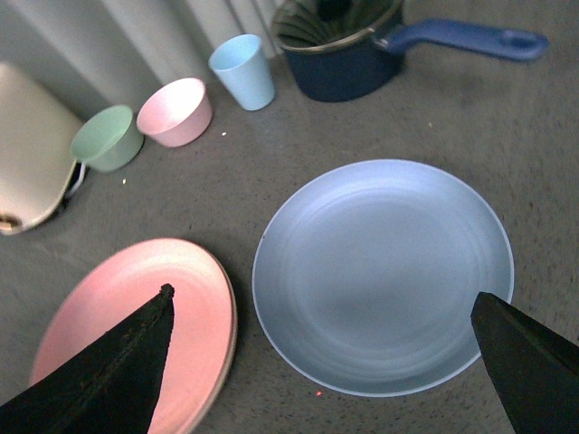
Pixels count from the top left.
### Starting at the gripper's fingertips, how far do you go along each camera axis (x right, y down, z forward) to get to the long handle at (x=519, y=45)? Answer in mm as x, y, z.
(187, -172, 202)

